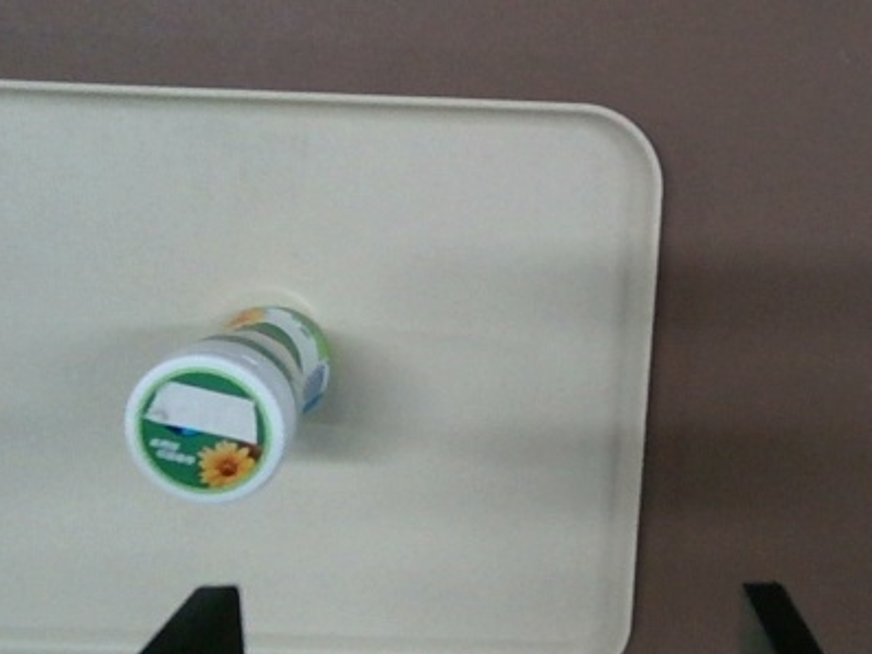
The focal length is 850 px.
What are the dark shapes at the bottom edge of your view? They are most likely the black tips of your own gripper's fingers.
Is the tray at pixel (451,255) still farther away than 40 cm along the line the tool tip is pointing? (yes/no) No.
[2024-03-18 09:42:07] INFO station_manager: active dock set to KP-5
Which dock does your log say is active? KP-5
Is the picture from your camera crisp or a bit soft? It is a bit soft and grainy, so the small print is hard to read.
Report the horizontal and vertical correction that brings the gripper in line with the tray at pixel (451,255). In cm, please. 3.2 cm left; 4.5 cm up.
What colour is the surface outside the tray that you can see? Brown
